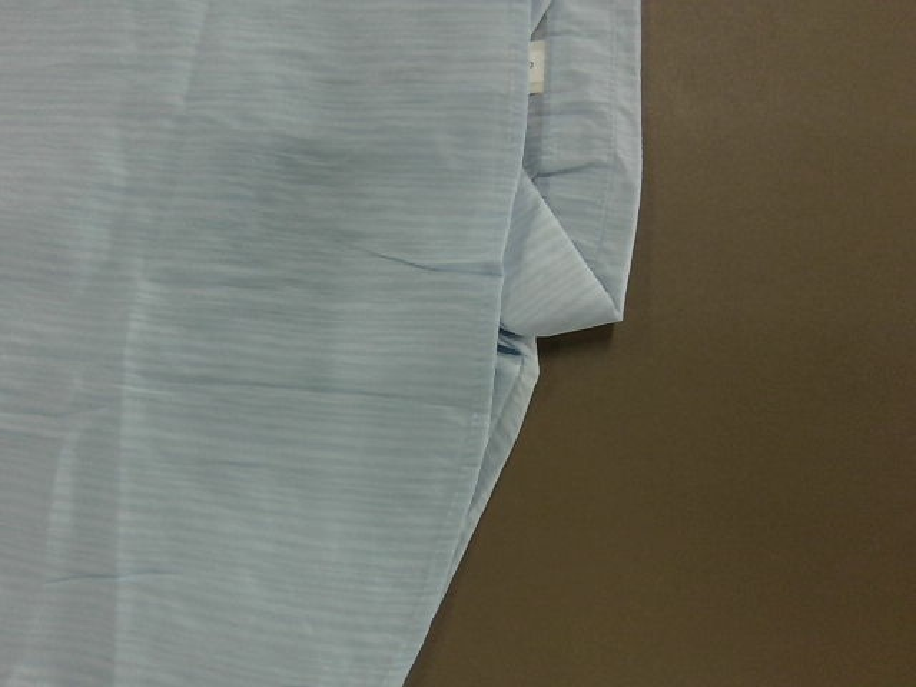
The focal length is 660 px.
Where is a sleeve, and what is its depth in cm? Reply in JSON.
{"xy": [570, 239], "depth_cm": 27.0}
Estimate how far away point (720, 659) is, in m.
0.245
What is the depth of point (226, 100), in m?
0.294
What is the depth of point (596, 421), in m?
0.262
